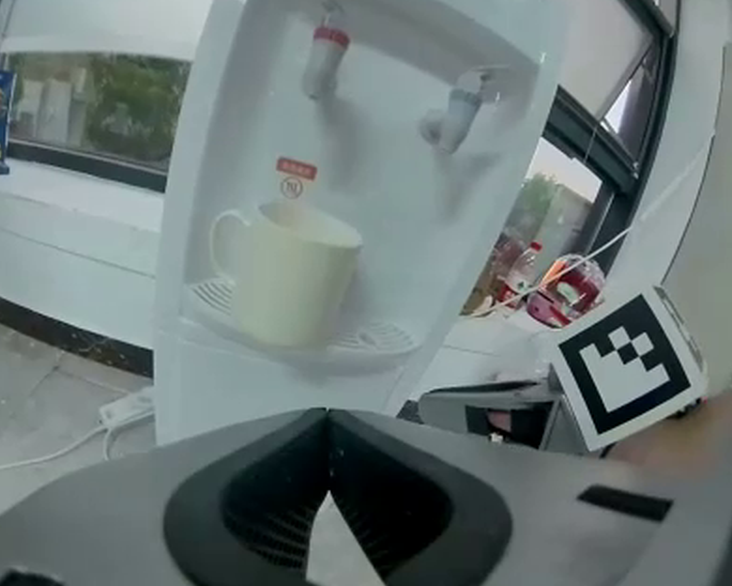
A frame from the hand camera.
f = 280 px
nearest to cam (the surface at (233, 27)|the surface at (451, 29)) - the surface at (233, 27)
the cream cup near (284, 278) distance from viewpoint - 17.9 cm
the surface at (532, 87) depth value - 20.7 cm
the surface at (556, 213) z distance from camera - 116.4 cm
